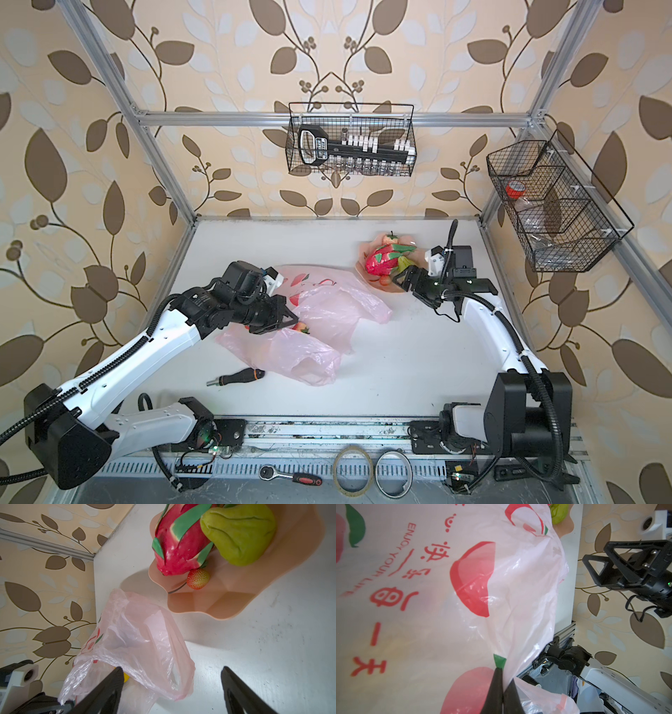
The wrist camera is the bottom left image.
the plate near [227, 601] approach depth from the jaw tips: 9 centimeters
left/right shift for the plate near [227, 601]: 8 centimeters right
